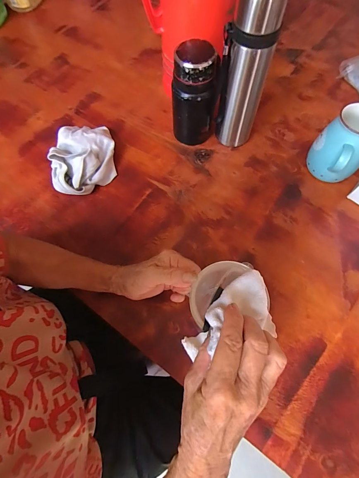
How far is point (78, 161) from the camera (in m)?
0.467
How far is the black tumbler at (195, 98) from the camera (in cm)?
46.5
